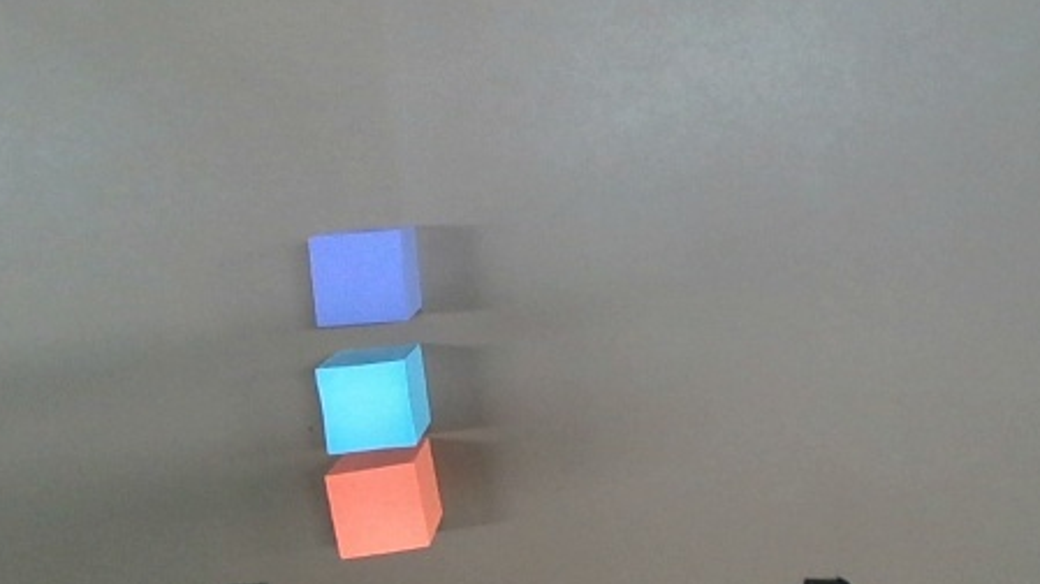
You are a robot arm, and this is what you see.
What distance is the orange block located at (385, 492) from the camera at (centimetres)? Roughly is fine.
61 centimetres
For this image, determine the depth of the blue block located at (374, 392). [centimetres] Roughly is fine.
61 centimetres
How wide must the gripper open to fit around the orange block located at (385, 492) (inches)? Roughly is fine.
3 inches
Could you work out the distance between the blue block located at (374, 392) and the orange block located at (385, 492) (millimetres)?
68 millimetres
